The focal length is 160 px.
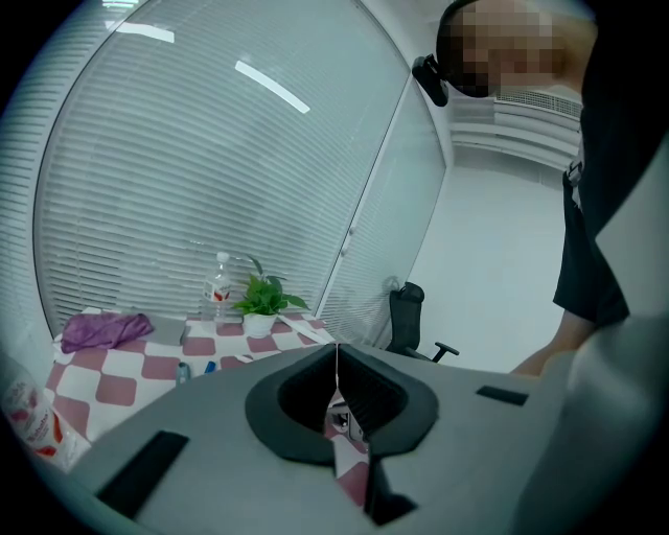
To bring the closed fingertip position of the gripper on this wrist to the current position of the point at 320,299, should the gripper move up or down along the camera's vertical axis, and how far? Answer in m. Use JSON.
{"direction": "down", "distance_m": 0.109}

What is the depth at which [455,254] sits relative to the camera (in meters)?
1.35

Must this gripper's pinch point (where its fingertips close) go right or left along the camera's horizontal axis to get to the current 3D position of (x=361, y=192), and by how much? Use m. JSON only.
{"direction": "right", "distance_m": 0.111}

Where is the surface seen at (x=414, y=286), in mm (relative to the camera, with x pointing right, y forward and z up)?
(762, 1438, -195)

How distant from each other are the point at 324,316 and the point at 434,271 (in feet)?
4.04

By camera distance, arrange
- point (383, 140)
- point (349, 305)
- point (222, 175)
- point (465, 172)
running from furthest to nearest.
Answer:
point (465, 172) > point (349, 305) > point (383, 140) > point (222, 175)

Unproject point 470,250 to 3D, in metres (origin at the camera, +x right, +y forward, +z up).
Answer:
(1.316, 1.264, 0.163)

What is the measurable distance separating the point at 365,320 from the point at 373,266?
0.49m

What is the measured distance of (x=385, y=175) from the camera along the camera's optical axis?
78.2cm

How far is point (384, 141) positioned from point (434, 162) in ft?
2.95

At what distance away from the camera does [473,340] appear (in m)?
1.15

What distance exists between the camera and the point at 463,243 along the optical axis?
130.8cm

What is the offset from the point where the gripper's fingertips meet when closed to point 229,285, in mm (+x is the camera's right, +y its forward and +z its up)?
(-298, 270, 2)

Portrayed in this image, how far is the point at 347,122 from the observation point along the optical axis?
0.52 meters

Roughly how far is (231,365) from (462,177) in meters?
2.33

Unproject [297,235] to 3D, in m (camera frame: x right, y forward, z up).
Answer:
(-0.145, 0.574, 0.117)

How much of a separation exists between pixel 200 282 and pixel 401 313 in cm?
142.8

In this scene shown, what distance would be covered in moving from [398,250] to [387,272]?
0.652ft

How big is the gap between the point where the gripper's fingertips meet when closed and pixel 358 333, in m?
1.26

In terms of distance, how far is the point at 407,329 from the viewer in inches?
51.75

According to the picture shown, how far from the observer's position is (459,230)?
1339mm

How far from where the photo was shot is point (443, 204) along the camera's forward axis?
1440mm

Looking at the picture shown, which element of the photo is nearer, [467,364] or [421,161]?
[421,161]

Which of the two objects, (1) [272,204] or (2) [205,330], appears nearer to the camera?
(2) [205,330]

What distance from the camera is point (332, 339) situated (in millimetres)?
589

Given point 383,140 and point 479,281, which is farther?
point 479,281

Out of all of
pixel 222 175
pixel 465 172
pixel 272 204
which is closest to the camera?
pixel 222 175
